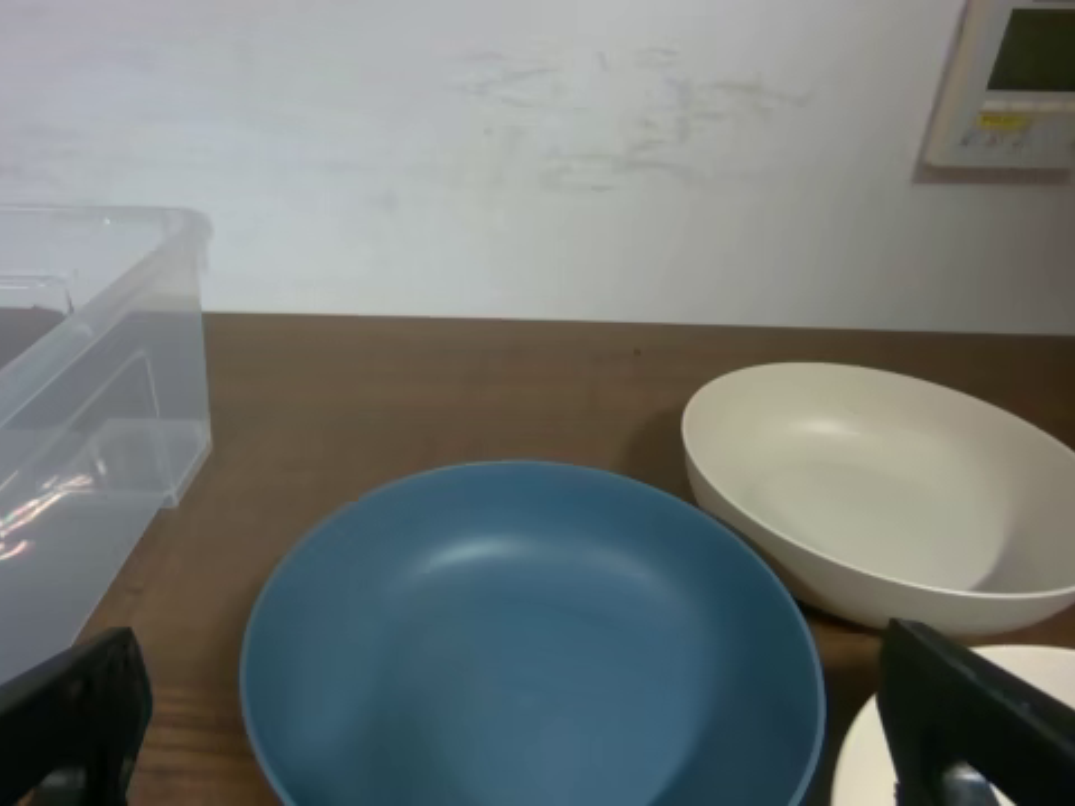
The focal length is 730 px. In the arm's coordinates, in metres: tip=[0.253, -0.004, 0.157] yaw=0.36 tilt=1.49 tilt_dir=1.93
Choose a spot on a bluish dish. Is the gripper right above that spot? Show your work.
Bluish dish: at (529, 645)
Where the gripper would land: below the picture
Gap right in the picture: about 0.018 m
Gap up in the picture: about 0.158 m
Picture right, in the arm's axes = (cos(yaw), sin(yaw)) = (cos(0.36), sin(0.36)) = (0.936, 0.352)
Picture up, in the arm's axes = (-sin(yaw), cos(yaw)) = (-0.352, 0.936)
Move = gap right * picture right + gap up * picture up = 0.018 * (0.936, 0.352) + 0.158 * (-0.352, 0.936) = (-0.039, 0.154) m
Target = tip + move = (0.253, -0.004) + (-0.039, 0.154) = (0.214, 0.150) m
Length of the move = sqrt((-0.039)^2 + 0.154^2) = 0.159 m
Lined up (within 0.02 m)? 0.159 >= 0.02, so no
